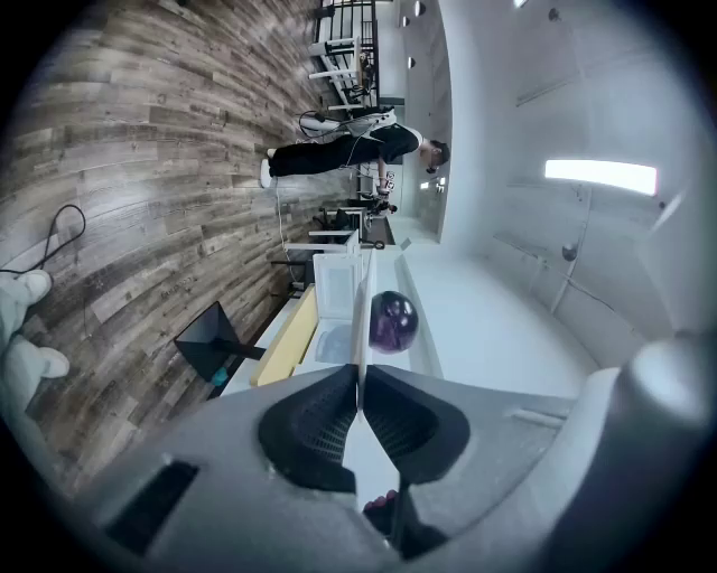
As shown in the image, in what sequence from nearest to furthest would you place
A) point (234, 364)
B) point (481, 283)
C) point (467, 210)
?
1. point (234, 364)
2. point (481, 283)
3. point (467, 210)

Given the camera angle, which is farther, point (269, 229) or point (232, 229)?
point (269, 229)

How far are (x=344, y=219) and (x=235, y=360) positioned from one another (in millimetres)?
2514

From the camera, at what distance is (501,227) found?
2387 mm

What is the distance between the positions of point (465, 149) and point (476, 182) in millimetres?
563

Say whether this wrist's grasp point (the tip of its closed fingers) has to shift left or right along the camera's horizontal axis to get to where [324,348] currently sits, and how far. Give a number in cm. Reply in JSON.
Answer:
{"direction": "left", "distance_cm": 19.2}

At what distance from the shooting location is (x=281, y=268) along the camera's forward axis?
1.80 meters

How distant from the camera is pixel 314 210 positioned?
2.56 meters

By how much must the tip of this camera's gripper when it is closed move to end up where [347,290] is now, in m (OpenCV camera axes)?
(-0.067, -0.016, 0.774)

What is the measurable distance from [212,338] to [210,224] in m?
0.74

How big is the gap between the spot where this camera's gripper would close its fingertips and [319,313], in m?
0.86

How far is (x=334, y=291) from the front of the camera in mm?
887

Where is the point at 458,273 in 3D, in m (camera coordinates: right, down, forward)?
(1.374, -0.133, 2.133)

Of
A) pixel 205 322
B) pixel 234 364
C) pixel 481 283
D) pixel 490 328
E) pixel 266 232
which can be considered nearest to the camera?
pixel 205 322

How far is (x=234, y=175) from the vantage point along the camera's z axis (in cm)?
97.0

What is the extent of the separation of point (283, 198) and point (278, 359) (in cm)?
177.2

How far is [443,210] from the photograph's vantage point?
99.50 inches

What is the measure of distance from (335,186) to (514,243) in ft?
12.14

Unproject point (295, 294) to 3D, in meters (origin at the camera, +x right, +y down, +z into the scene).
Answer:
(-0.760, 0.140, 1.940)

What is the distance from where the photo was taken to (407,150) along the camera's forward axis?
1.12 metres

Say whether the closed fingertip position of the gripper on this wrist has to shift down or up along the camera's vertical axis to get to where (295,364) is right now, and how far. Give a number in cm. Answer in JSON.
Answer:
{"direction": "down", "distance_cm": 30.4}

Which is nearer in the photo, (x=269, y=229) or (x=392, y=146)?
(x=392, y=146)

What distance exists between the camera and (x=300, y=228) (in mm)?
2175

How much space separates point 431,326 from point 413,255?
171.4cm

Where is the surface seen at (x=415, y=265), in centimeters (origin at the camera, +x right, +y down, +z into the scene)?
(80.7, -25.2, 236.0)

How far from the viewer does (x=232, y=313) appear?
1.11 m

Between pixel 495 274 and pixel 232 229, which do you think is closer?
pixel 232 229
